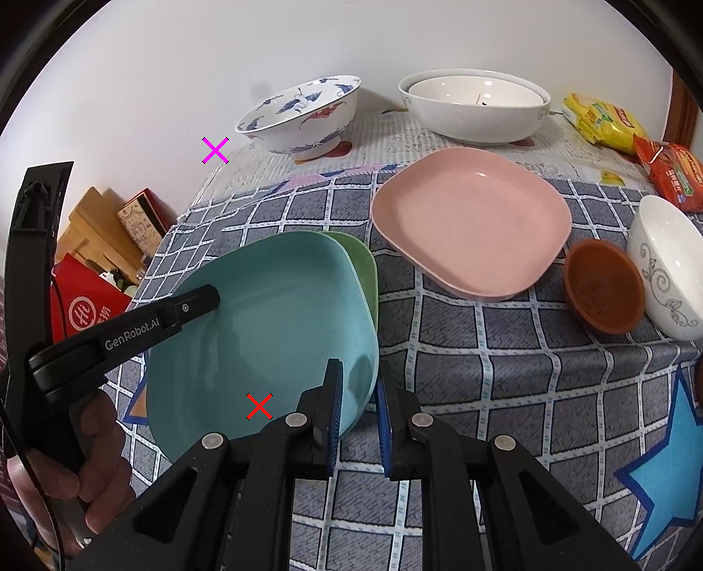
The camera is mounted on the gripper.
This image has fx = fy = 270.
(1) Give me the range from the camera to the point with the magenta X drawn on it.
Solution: The point with the magenta X drawn on it sits about 44 cm away.
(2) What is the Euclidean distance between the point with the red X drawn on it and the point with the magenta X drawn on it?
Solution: Approximately 53 cm.
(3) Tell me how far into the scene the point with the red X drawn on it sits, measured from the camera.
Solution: It's roughly 15 cm from the lens.
